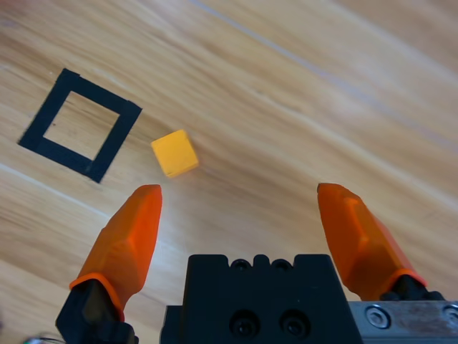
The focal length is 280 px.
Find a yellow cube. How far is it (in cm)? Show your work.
Pixel: (174, 150)
Edge pixels: (167, 135), (183, 172)
Size in pixels = √((183 - 167)² + (172 - 135)²) = 40 px
Real size ≈ 4.3 cm
Depth = focal length × real size / size in pixels = 280 × 4.3 / 40 = 30.1 cm
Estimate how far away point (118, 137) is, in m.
0.33
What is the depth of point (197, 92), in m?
0.35
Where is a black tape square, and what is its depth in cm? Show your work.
Pixel: (69, 82)
Edge pixels: (43, 104), (119, 148)
Size in pixels = √((119 - 43)² + (148 - 104)²) = 88 px
Real size ≈ 10.0 cm
Depth = focal length × real size / size in pixels = 280 × 10.0 / 88 = 31.8 cm
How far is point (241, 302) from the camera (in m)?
0.07
